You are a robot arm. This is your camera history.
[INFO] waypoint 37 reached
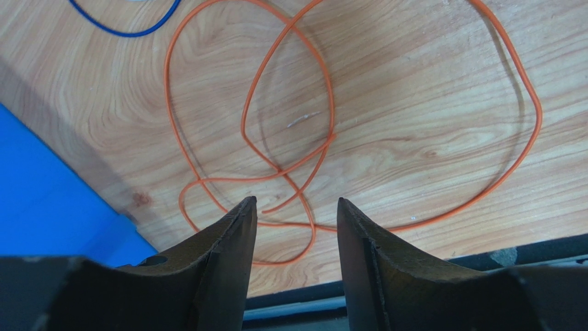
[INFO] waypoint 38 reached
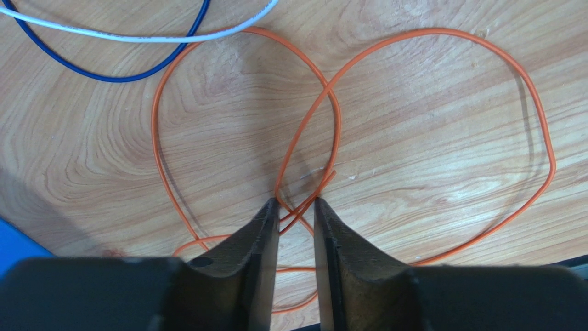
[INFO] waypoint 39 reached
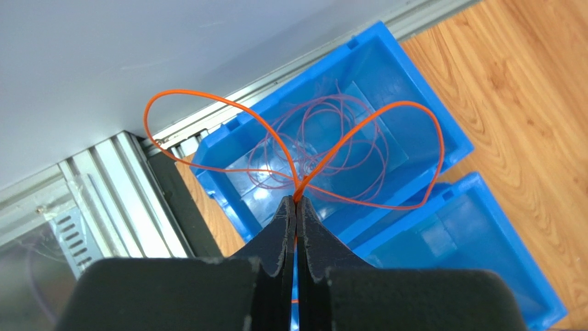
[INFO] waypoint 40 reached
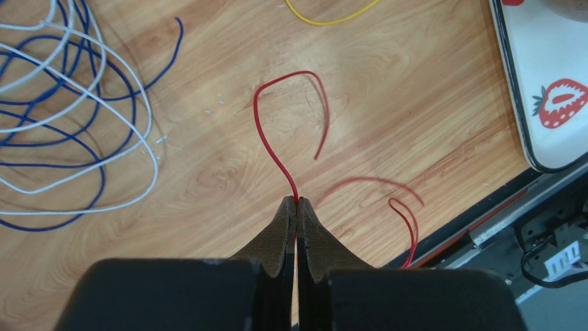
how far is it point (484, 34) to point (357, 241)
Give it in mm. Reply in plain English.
About 207 millimetres, straight-line.
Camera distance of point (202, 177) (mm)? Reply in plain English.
Depth: 223 millimetres.
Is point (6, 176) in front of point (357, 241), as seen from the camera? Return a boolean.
true
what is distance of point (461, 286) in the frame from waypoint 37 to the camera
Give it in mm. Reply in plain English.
Somewhere near 41 millimetres.
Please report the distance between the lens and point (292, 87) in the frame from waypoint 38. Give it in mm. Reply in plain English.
120 millimetres from the camera.
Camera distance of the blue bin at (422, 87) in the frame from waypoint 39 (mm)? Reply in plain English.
It's roughly 278 millimetres from the lens.
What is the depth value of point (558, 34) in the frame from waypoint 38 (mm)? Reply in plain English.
It's roughly 107 millimetres from the lens.
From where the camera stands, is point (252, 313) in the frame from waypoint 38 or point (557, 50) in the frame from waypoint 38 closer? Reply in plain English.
Point (252, 313) in the frame from waypoint 38.
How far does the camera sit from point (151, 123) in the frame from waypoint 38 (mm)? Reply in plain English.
128 millimetres or so.
